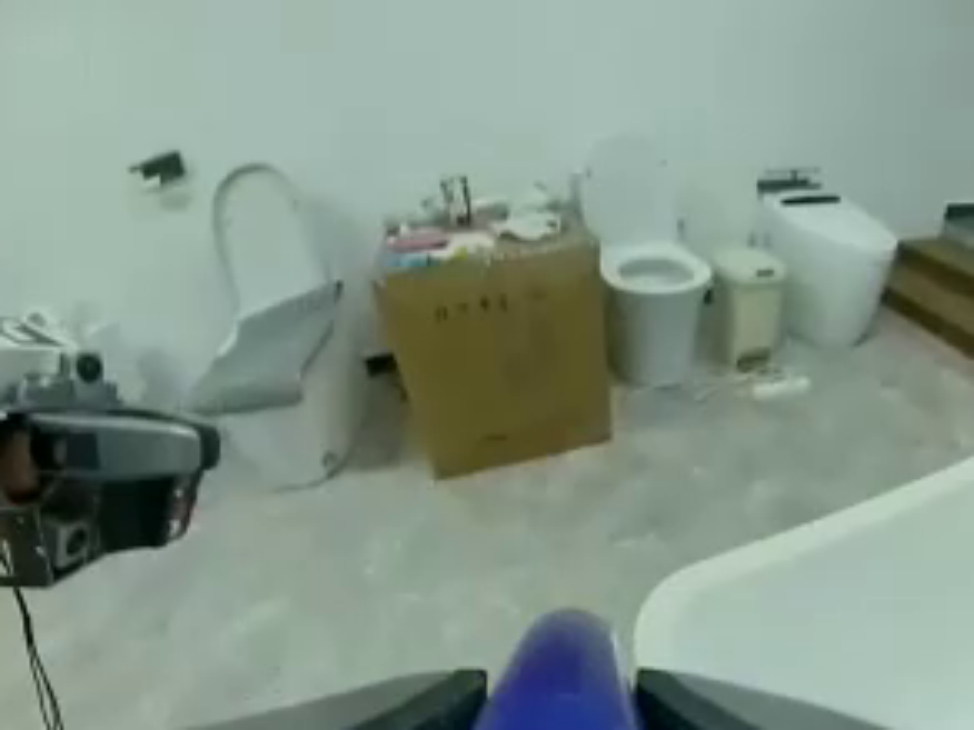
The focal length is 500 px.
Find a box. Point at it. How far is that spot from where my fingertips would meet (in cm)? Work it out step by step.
Where the fingertips would meet: at (533, 659), depth ~ 10.7 cm
Box: at (498, 348), depth ~ 128.4 cm
Forward = object depth - fingertip depth = 128.4 - 10.7 = 117.7 cm
Right of the fingertips ~ -16.3 cm
Down from the fingertips ~ -24.5 cm
Straight-line distance = sqrt(forward**2 + right**2 + down**2) = sqrt(117.7**2 + (-16.3)**2 + (-24.5)**2) = 121.3 cm
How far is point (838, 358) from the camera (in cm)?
180.3
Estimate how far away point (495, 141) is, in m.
1.66
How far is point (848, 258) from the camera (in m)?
1.62
